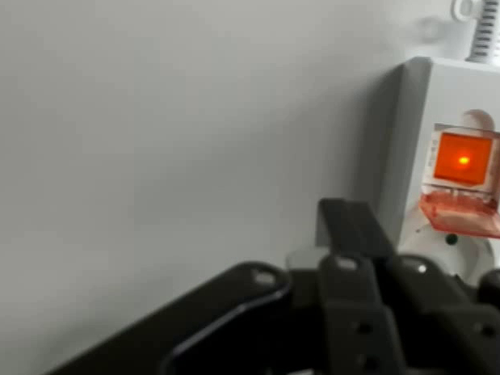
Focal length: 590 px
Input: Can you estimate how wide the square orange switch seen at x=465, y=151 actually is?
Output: 0.022 meters.
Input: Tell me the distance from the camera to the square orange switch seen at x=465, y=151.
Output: 0.251 meters.
